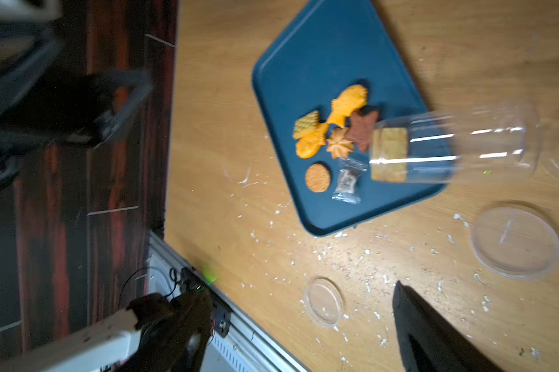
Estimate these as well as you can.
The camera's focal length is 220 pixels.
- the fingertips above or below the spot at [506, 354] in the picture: above
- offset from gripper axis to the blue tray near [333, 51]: 5cm to the right, 10cm up
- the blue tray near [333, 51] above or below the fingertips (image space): above
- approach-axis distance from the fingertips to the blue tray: 29cm
